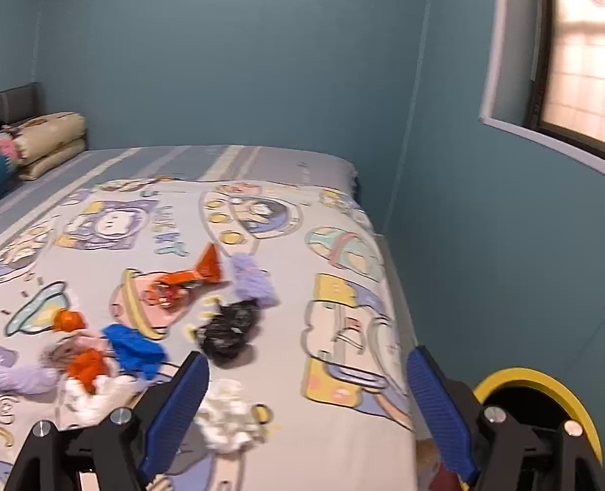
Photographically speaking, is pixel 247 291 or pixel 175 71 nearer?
pixel 247 291

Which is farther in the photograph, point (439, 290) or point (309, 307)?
point (439, 290)

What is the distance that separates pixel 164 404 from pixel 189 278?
412 mm

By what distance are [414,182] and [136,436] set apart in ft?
4.993

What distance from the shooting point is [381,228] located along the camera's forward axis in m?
1.876

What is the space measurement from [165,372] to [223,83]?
5.298 feet

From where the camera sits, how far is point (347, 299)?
0.481m

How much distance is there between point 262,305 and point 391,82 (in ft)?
4.932

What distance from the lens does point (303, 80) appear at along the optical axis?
1.485 m

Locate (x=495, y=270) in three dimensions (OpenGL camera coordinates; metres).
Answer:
(0.500, -0.055, -0.673)

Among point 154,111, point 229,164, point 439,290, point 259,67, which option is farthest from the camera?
point 154,111

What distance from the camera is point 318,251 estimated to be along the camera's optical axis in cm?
59.8

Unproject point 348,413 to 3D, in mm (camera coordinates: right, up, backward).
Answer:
(52, -191, -308)

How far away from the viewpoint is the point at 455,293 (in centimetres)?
88.2

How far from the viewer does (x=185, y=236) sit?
0.643 meters

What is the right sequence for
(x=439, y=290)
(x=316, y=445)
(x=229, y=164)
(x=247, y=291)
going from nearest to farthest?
(x=316, y=445) → (x=247, y=291) → (x=439, y=290) → (x=229, y=164)

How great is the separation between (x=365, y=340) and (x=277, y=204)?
0.467m

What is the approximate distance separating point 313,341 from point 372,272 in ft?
0.841

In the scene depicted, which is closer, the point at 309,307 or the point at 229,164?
the point at 309,307

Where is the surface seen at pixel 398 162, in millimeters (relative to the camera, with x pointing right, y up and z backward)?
(554, 488, -1666)

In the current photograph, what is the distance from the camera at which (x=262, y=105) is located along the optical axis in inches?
61.74

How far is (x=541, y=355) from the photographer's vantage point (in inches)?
17.25

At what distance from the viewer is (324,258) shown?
22.67 inches
